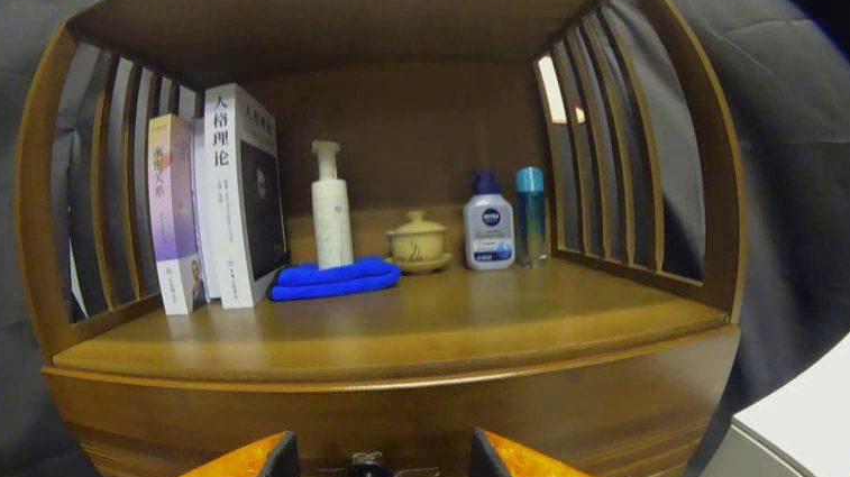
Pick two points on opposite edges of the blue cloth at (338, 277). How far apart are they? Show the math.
Real span ≈ 13.2 cm
Opposite edges: (273, 285), (399, 271)
Span in the image = √((399 − 273)² + (285 − 271)²) = 127 px
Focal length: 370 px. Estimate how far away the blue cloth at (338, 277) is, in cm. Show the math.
Distance from the camera = focal length × real span ÷ span in the image = 370 × 13.2 ÷ 127 = 38.5 cm
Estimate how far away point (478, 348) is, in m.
0.199
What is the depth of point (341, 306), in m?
0.318
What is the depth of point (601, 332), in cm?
19.7
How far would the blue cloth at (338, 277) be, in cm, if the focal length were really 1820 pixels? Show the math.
Distance from the camera = focal length × real span ÷ span in the image = 1820 × 13.2 ÷ 127 = 189.2 cm
